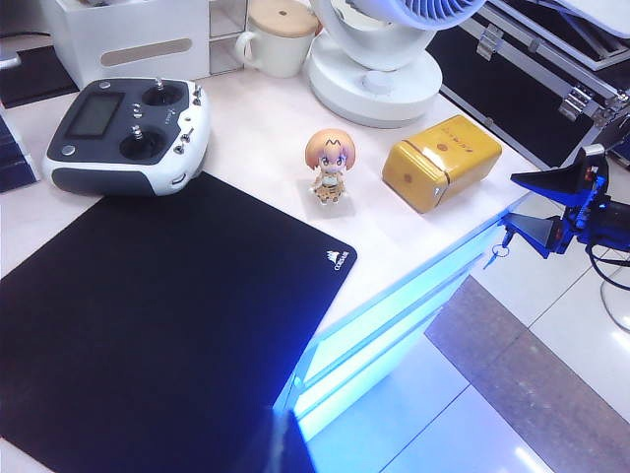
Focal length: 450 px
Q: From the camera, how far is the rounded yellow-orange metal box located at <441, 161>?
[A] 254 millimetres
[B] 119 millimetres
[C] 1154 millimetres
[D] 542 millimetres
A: D
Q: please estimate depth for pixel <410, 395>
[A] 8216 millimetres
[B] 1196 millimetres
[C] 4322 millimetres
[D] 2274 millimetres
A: B
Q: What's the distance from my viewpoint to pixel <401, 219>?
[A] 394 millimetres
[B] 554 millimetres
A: B
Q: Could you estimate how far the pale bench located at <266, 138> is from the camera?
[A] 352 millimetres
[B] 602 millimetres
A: B
